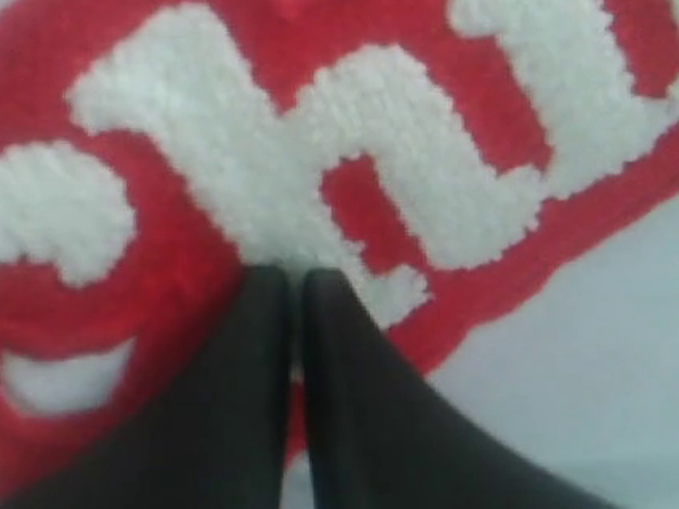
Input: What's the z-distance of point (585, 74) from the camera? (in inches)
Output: 5.1in
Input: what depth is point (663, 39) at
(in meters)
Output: 0.133m
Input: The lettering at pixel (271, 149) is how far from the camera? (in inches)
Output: 4.5in
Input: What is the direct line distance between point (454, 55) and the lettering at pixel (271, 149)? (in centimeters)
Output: 3.2cm
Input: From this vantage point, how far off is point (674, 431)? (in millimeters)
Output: 154mm
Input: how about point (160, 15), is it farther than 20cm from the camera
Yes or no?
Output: No
